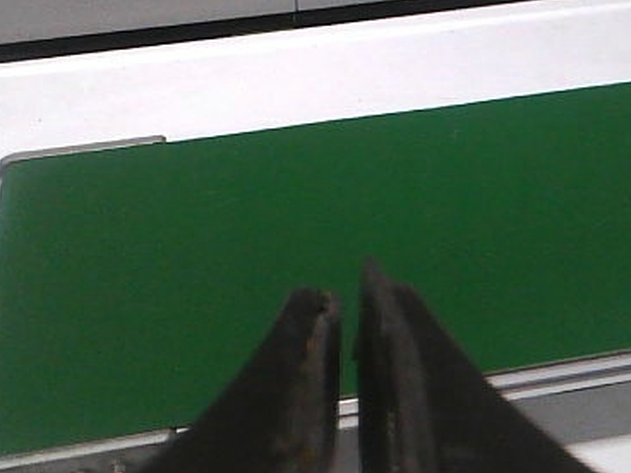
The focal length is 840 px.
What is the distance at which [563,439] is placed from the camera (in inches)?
14.62

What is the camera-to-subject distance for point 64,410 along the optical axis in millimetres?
324

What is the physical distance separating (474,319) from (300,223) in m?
0.087

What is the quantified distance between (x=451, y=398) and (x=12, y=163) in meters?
0.357

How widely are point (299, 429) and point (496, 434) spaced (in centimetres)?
1.8

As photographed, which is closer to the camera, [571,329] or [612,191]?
[571,329]

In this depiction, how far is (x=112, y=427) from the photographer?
0.319m

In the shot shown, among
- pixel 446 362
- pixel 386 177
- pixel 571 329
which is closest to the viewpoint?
pixel 446 362

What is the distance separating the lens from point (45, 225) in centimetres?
38.0

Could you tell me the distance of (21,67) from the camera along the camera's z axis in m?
0.556

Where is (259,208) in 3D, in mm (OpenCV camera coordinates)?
(-25, -13, 382)

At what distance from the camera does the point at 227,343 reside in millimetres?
339

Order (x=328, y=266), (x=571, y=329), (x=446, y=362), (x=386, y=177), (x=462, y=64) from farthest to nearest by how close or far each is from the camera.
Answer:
(x=462, y=64) > (x=386, y=177) > (x=328, y=266) > (x=571, y=329) > (x=446, y=362)

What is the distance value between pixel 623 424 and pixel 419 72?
10.29 inches

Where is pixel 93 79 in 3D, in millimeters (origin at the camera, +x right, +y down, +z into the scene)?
(-144, -102, 546)

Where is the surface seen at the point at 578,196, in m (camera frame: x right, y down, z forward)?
(0.119, -0.018, 0.377)

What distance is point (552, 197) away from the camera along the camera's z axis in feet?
1.238

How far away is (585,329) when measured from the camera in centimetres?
33.5

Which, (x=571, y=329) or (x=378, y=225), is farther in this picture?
(x=378, y=225)

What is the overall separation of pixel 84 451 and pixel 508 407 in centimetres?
25.7

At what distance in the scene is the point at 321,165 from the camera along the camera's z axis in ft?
1.300

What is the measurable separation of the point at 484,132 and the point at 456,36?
17.9 centimetres
